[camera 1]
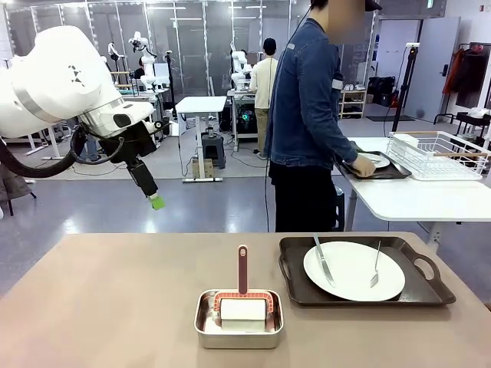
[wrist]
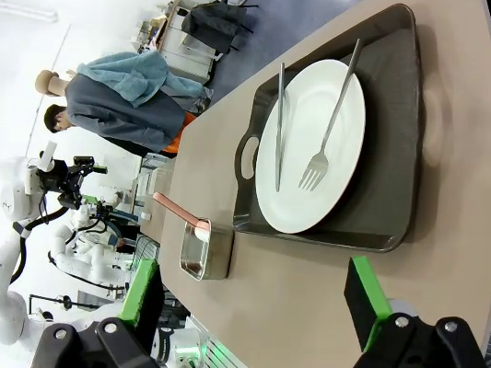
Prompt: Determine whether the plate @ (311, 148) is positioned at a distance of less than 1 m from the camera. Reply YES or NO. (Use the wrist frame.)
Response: YES

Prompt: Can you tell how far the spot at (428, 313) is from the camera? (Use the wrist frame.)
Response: 0.260 m

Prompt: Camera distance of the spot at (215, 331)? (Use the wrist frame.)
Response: 0.651 m

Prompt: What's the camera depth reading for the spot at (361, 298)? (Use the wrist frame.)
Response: 0.113 m

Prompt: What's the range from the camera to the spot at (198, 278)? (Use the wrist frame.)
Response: 0.649 m

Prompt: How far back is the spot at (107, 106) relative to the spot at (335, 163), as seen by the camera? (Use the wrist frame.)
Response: 1.499 m

